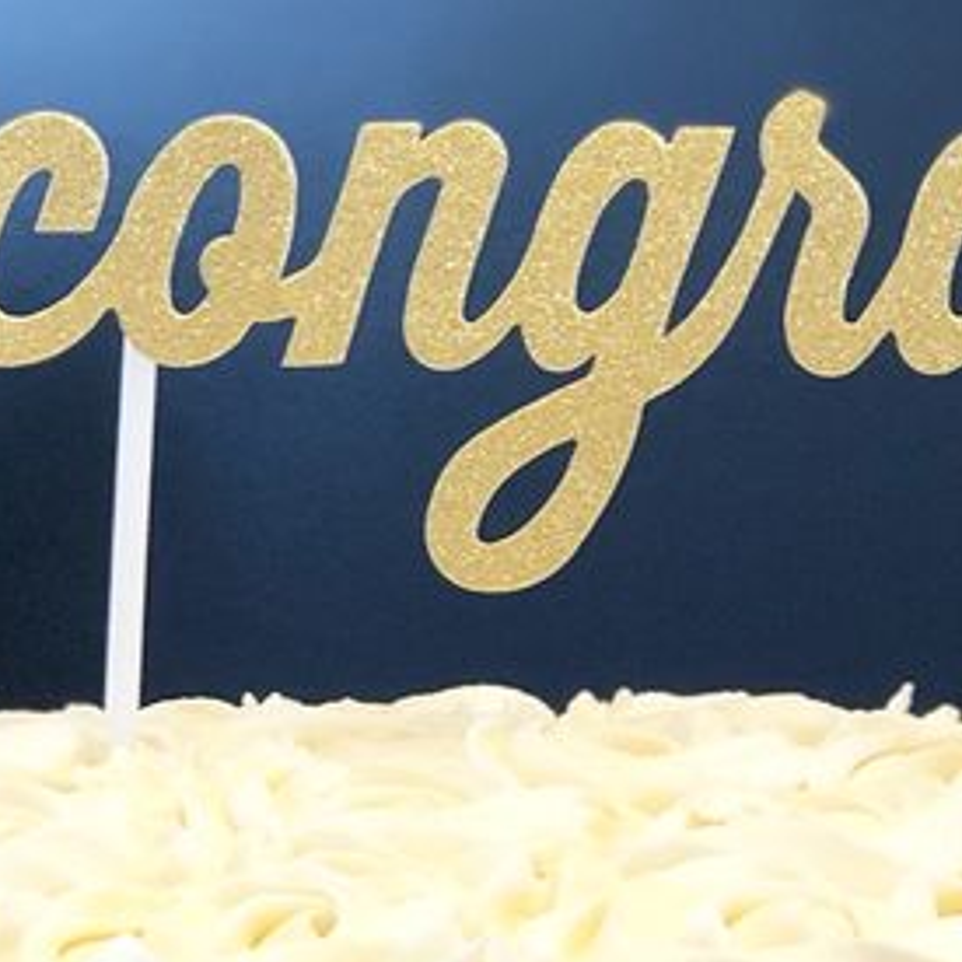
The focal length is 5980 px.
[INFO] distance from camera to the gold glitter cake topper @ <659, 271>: 75.0 centimetres
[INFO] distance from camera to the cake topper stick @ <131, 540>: 74.8 centimetres
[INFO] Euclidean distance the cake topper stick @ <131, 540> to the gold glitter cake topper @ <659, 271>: 7.4 centimetres
